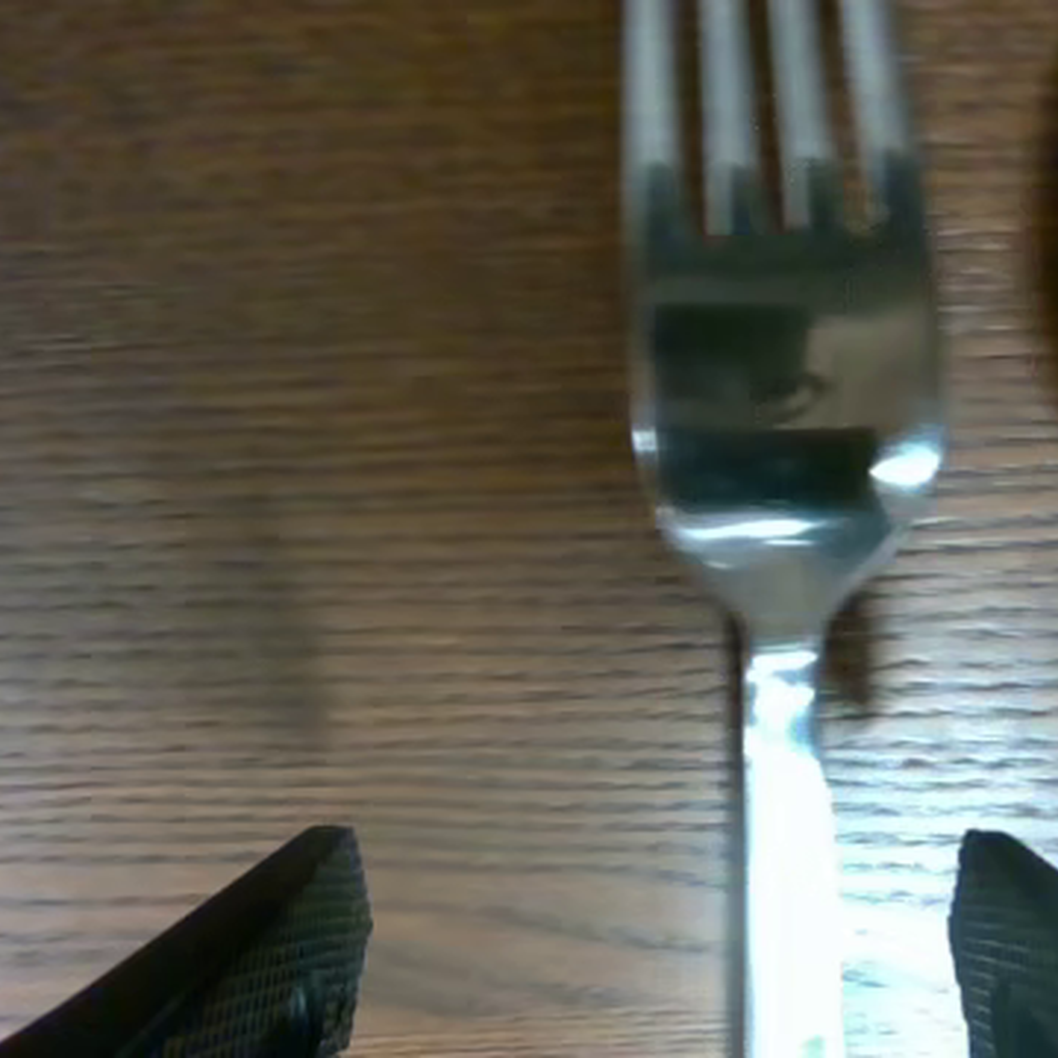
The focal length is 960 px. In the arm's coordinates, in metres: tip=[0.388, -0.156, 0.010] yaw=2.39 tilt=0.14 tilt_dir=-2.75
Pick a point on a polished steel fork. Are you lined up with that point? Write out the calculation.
Polished steel fork: at (783, 336)
Going straight down, the gripper lands at: (636, 771)
Offset right in the picture ≈ 0.012 m
Offset up in the picture ≈ 0.053 m
Picture right, in the arm's axes = (cos(yaw), sin(yaw)) = (cos(2.39), sin(2.39)) = (-0.731, 0.683)
Picture up, in the arm's axes = (-sin(yaw), cos(yaw)) = (-0.683, -0.731)
Move = offset right × picture right + offset up × picture up = 0.012 × (-0.731, 0.683) + 0.053 × (-0.683, -0.731) = (-0.045, -0.031) m
New position = tip + move = (0.388, -0.156) + (-0.045, -0.031) = (0.343, -0.187) m
Length of the move = √((-0.045)² + (-0.031)²) = 0.055 m
Lined up (within 0.02 m)? 0.055 ≥ 0.02, so no
